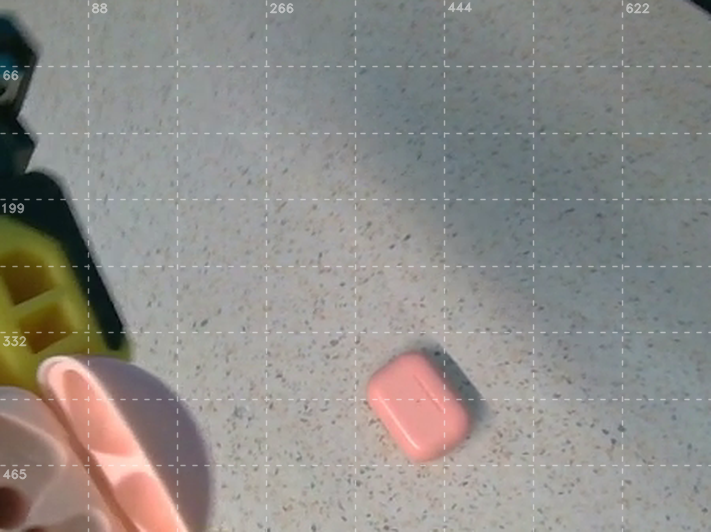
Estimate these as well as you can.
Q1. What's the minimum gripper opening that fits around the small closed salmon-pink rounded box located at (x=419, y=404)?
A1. Approximately 4.1 cm

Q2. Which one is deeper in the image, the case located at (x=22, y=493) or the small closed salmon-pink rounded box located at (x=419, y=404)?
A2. The small closed salmon-pink rounded box

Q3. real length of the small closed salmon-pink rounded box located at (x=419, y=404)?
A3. Approximately 5.8 cm

